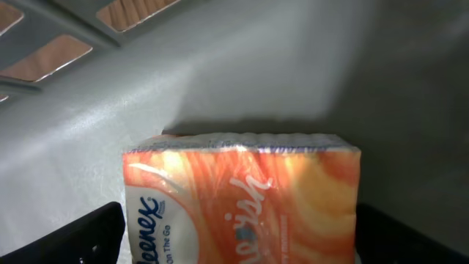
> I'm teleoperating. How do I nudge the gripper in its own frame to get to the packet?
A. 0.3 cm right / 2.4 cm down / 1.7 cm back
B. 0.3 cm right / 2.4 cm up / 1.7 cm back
B.
